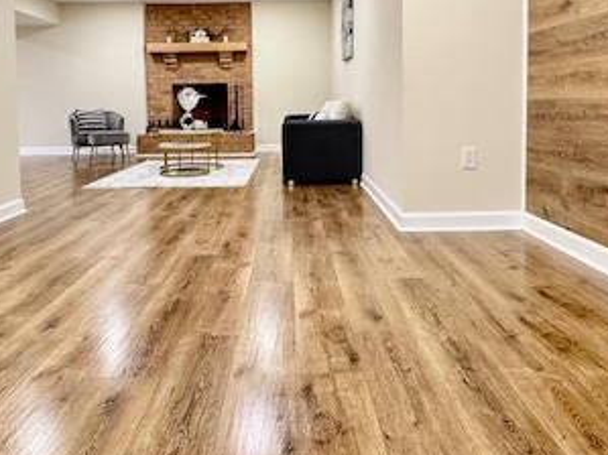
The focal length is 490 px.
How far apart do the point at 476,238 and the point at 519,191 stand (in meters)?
0.44

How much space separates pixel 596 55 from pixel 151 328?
7.18ft

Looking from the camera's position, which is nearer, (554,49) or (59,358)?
(59,358)

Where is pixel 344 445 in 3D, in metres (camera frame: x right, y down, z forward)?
(0.09, 0.46, 1.23)

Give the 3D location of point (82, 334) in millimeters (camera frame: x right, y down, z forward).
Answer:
(-753, 333, 1766)

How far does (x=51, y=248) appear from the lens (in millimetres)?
2733

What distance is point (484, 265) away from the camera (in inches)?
96.3

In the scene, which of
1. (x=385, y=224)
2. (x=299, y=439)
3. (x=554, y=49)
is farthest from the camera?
(x=385, y=224)

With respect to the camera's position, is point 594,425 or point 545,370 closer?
point 594,425

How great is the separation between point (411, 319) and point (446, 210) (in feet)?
4.37

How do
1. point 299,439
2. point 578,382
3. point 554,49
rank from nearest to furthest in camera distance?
1. point 299,439
2. point 578,382
3. point 554,49

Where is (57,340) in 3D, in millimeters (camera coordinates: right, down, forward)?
(-816, 345, 1726)

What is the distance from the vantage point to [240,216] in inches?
136

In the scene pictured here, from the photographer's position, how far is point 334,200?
3.96 metres

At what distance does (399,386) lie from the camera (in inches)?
57.6

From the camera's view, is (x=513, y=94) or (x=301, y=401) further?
(x=513, y=94)

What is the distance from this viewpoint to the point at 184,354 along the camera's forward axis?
5.33ft

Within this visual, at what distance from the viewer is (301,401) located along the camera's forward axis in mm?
1393

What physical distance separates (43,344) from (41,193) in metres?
3.18

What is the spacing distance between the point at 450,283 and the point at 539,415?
0.89 meters

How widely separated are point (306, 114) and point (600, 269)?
5555mm

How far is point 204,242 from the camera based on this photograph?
2.82 metres

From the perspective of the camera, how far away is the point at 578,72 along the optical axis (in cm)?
228
